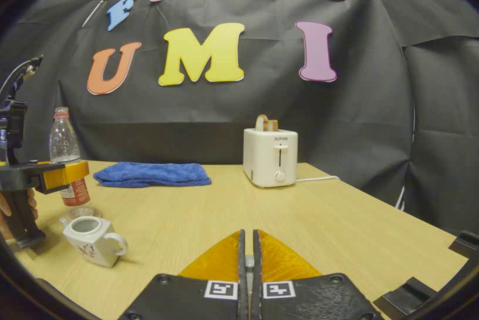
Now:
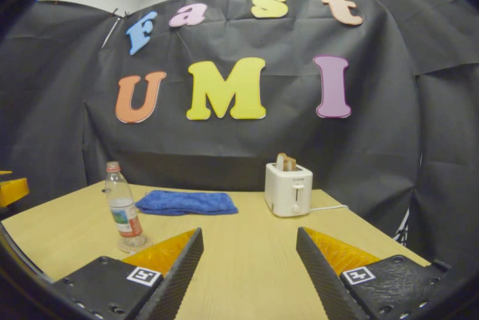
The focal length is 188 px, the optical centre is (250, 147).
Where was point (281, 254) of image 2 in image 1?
[265, 227]
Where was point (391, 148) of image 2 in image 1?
[381, 117]
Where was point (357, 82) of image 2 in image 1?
[341, 51]
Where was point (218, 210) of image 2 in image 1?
[187, 181]
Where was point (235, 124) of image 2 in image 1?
[211, 88]
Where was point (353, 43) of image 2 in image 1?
[338, 15]
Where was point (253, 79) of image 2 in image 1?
[231, 42]
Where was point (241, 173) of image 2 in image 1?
[217, 143]
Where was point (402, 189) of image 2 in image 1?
[396, 162]
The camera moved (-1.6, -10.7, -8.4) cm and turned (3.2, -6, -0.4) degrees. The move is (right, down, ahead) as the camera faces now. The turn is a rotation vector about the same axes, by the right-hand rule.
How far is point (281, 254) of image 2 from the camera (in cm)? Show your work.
In image 1: (265, 227)
Lens distortion: too large to triangulate
Depth ≈ 36.2 cm
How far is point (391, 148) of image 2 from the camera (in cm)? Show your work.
In image 1: (381, 117)
Lens distortion: too large to triangulate
Depth ≈ 64.9 cm
